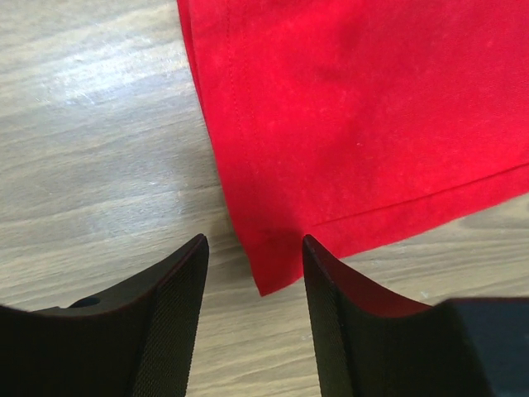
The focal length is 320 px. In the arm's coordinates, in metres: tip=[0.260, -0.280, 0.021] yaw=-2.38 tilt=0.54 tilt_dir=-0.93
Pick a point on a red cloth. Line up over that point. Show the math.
Red cloth: at (368, 121)
Going straight down, the gripper lands at: (252, 235)
Gap right in the picture ≈ 0.051 m
Gap up in the picture ≈ 0.054 m
Picture right, in the arm's axes = (cos(yaw), sin(yaw)) = (cos(-2.38), sin(-2.38)) = (-0.724, -0.690)
Picture up, in the arm's axes = (-sin(yaw), cos(yaw)) = (0.690, -0.724)
Move = gap right * picture right + gap up * picture up = 0.051 * (-0.724, -0.690) + 0.054 * (0.690, -0.724) = (0.000, -0.074) m
Target = tip + move = (0.260, -0.280) + (0.000, -0.074) = (0.260, -0.354) m
Distance to move = sqrt(0.000^2 + (-0.074)^2) = 0.074 m
Lined up already (within 0.02 m)? 0.074 >= 0.02, so no
